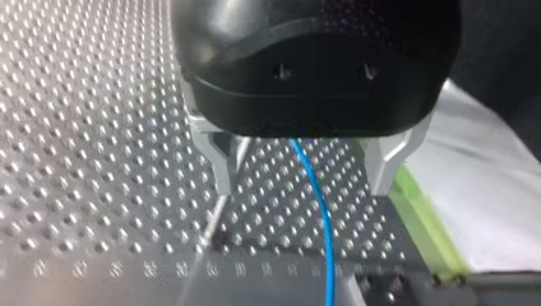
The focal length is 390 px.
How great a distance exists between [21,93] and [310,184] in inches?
10.03

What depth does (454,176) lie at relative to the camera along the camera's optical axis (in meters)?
0.48

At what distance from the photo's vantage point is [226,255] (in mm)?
273

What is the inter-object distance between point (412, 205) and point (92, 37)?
1.233ft

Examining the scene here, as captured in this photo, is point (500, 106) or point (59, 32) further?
point (500, 106)

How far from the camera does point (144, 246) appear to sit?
0.26 m

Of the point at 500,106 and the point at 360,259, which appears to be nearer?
the point at 360,259

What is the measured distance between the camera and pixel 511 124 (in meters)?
0.72

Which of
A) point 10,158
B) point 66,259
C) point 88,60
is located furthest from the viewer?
point 88,60

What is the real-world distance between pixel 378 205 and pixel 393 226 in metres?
0.03

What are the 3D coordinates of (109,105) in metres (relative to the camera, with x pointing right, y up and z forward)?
(-0.145, 0.053, 0.341)

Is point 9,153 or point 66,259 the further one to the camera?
point 9,153

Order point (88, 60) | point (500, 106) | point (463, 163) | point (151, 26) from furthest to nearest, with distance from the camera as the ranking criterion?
point (500, 106) > point (463, 163) > point (151, 26) > point (88, 60)

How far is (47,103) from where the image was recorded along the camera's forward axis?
315mm

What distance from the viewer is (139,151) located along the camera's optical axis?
31.5cm

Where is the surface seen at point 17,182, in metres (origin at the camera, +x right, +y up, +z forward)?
(-0.169, -0.012, 0.254)

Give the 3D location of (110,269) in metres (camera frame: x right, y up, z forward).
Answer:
(-0.100, -0.063, 0.236)

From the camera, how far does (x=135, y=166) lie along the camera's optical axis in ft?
0.99

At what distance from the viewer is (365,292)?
0.29 metres

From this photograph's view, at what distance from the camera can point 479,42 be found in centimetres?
75.0

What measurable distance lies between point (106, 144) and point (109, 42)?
16.1 centimetres

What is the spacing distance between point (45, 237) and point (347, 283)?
208 mm

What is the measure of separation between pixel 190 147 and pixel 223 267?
12.0cm
